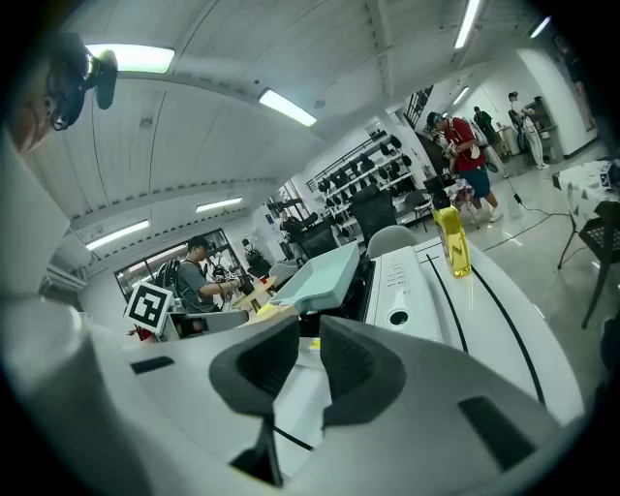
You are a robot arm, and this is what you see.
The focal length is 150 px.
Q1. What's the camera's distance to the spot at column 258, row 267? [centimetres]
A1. about 267.1cm

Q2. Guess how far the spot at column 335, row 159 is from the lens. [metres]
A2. about 5.992m

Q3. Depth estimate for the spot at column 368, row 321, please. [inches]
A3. about 7.0in

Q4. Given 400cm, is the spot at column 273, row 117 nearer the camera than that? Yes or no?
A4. yes

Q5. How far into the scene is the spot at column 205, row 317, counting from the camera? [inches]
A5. about 6.9in

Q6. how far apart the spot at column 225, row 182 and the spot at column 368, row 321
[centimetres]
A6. about 367.7cm

